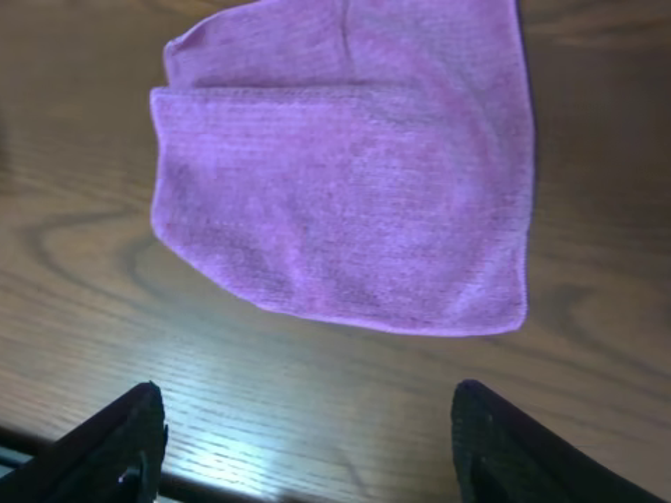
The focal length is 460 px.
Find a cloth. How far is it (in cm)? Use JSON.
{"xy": [341, 112], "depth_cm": 34.9}
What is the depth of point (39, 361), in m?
0.382
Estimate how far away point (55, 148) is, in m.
0.404
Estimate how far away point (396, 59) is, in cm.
35.9
